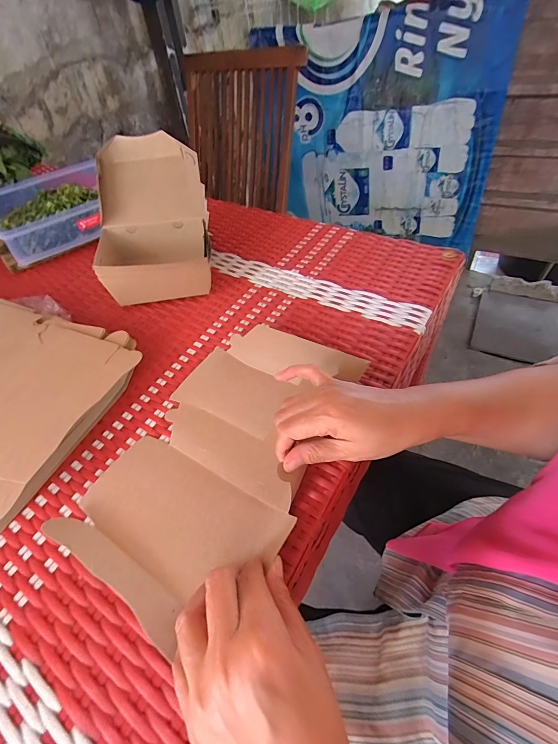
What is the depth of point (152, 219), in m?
0.398
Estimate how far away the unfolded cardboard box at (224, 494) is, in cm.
32.4
